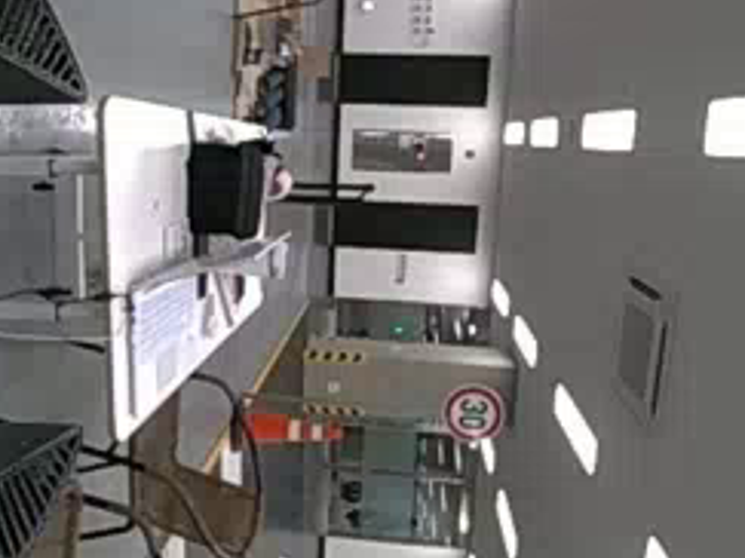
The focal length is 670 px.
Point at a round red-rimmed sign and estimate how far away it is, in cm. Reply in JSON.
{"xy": [476, 403], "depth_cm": 491.9}
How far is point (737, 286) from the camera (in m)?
3.053
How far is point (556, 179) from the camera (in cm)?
676.2
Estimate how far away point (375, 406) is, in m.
8.283
